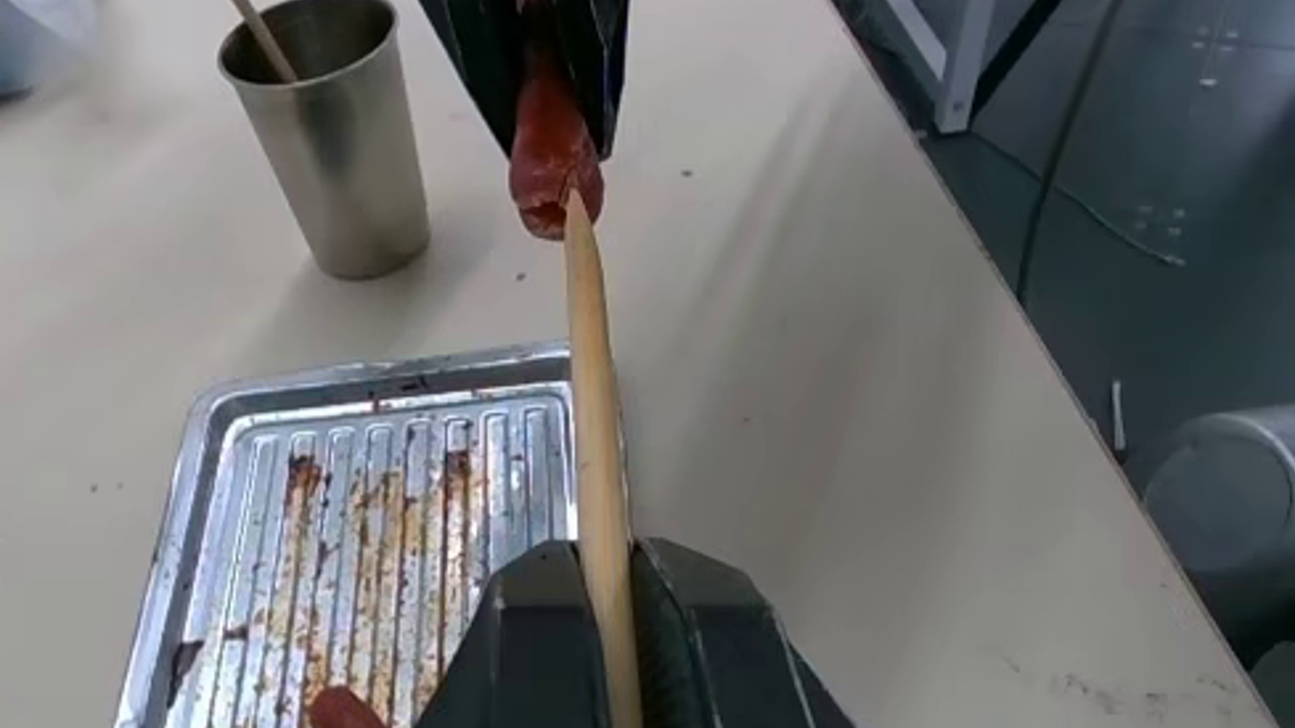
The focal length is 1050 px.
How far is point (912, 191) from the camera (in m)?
0.378
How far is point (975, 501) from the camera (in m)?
0.285
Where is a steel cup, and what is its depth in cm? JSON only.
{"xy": [337, 136], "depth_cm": 34.2}
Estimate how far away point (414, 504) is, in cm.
30.9
